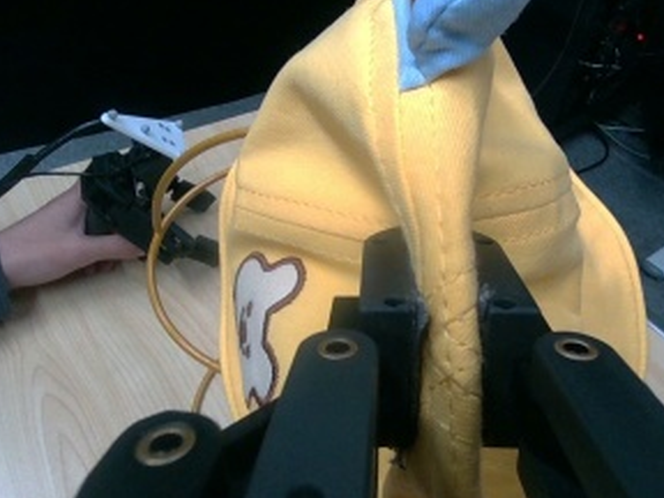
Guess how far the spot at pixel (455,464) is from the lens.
79 millimeters.
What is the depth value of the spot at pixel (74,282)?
479 millimeters.
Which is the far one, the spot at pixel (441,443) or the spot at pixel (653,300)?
The spot at pixel (653,300).
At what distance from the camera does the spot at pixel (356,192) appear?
122 millimeters.
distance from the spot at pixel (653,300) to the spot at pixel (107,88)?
1560 millimeters.
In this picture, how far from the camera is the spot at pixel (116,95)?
1402 millimeters.
